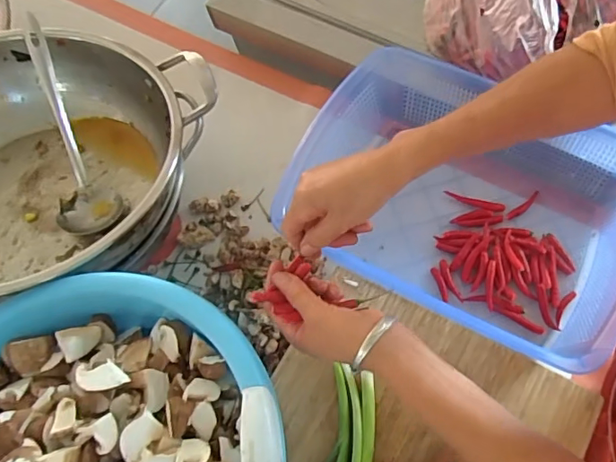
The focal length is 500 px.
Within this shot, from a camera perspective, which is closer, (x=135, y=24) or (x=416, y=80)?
(x=416, y=80)

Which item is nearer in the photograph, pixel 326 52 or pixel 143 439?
pixel 143 439

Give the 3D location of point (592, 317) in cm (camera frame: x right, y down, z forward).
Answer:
(31.8, 9.6, 51.9)

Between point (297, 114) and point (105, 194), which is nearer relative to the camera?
point (105, 194)

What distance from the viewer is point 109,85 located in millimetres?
654

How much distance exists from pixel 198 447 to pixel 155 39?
23.99 inches

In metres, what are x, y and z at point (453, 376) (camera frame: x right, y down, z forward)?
(0.116, 0.115, 0.383)

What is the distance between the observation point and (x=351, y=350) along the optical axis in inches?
15.75

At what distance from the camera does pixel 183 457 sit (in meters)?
0.411

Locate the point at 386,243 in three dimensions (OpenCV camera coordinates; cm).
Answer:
(9.9, 1.6, 62.2)

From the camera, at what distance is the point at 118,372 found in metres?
0.438

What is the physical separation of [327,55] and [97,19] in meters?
0.384

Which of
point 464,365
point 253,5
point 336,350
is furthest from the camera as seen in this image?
point 253,5

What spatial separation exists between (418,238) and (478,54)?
22.9cm

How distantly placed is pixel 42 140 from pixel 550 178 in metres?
0.637

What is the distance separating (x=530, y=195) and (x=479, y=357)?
0.231 metres

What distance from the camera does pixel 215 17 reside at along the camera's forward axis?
740mm

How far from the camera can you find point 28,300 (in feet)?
1.579

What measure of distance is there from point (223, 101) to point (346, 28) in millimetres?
197

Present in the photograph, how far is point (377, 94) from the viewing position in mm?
682

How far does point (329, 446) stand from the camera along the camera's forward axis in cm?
52.6

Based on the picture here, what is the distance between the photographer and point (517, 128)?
1.246 feet

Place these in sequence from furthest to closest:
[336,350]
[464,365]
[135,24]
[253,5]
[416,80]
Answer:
1. [135,24]
2. [253,5]
3. [416,80]
4. [464,365]
5. [336,350]
